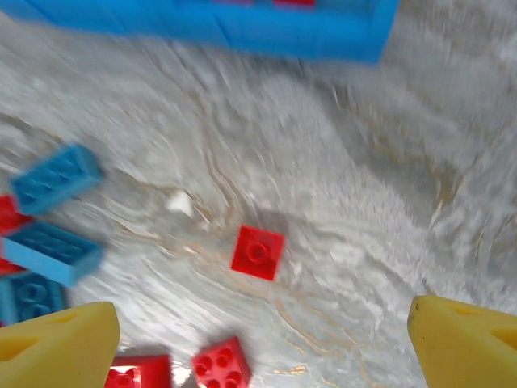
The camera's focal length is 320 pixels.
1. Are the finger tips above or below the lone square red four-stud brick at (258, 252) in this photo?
Below
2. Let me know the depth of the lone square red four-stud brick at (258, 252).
Approximately 0.216 m
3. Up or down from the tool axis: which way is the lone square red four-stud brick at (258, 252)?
Down
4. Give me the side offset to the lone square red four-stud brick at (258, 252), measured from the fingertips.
Left: 0.001 m
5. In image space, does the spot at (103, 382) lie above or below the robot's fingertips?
Below
